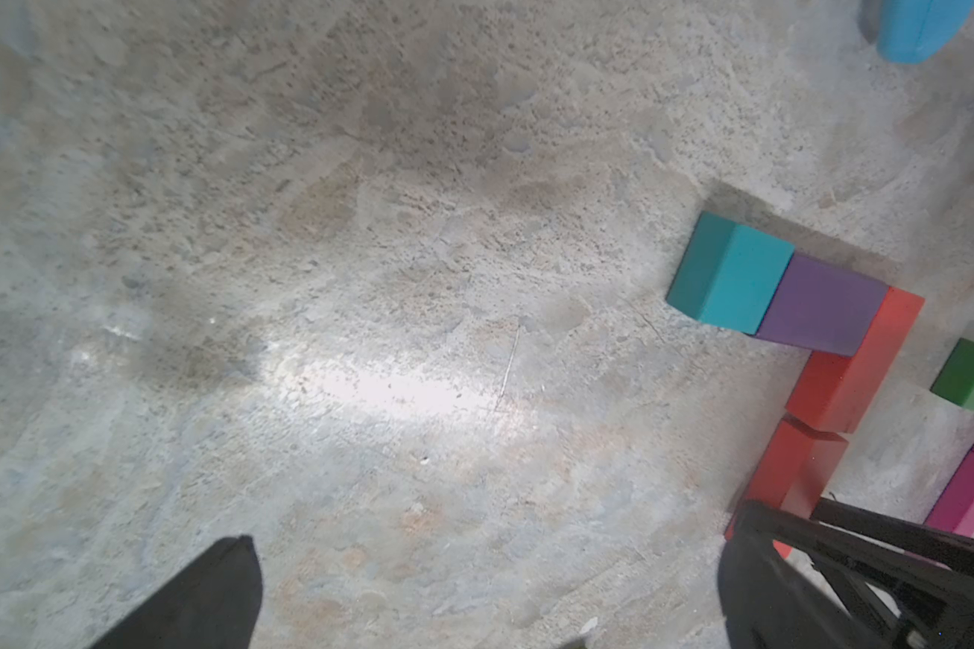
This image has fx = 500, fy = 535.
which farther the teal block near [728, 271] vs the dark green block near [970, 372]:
dark green block
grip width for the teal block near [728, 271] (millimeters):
31
